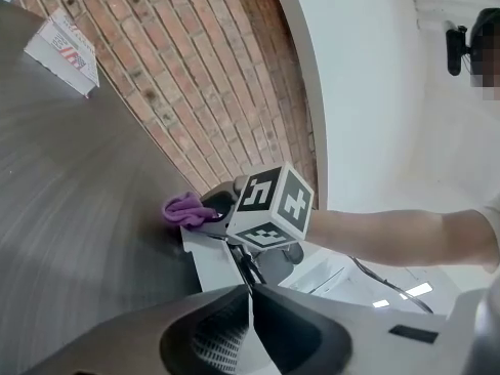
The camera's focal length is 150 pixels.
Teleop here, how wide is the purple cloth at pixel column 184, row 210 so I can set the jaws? Width-wise, the purple cloth at pixel column 184, row 210 comes in at 6.2 centimeters.
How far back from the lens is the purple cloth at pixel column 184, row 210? The estimated depth of the purple cloth at pixel column 184, row 210 from the camera is 24.3 centimeters.
